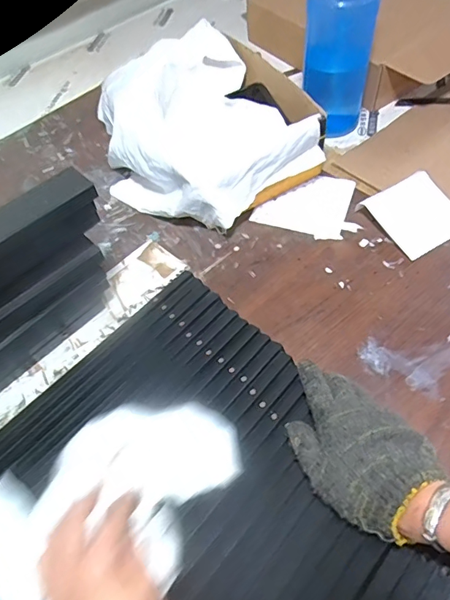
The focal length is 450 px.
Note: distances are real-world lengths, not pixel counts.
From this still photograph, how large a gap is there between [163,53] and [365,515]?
66.5cm

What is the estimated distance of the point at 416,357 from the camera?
1.677ft

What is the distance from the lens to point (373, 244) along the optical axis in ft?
2.031

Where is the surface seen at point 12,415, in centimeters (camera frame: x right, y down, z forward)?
(-22.3, 12.1, 47.2)

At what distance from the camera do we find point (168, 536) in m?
0.378

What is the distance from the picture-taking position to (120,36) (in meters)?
1.018

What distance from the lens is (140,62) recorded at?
0.683 m

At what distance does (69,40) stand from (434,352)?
101.3cm

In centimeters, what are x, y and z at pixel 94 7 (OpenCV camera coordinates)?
(-30.6, -68.7, 105.7)

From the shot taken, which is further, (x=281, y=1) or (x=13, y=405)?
(x=281, y=1)

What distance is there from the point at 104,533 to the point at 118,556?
2.0 cm

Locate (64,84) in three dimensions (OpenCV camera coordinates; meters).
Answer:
(-0.334, -0.445, 0.933)

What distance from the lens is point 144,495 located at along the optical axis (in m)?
0.397

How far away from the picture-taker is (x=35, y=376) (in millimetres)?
495

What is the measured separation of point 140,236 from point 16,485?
0.379 metres

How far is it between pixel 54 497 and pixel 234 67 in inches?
26.60

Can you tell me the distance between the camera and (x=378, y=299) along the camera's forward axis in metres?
0.562

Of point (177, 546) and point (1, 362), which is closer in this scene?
point (177, 546)

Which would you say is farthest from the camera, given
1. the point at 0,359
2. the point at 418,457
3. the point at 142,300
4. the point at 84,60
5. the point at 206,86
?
the point at 84,60

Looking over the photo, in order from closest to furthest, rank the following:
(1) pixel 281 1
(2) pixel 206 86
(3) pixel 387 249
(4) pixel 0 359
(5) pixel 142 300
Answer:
(4) pixel 0 359 → (5) pixel 142 300 → (3) pixel 387 249 → (2) pixel 206 86 → (1) pixel 281 1

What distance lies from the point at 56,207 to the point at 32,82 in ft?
2.292

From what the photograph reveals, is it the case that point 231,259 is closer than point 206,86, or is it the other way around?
point 231,259

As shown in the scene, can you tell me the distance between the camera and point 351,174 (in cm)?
71.9
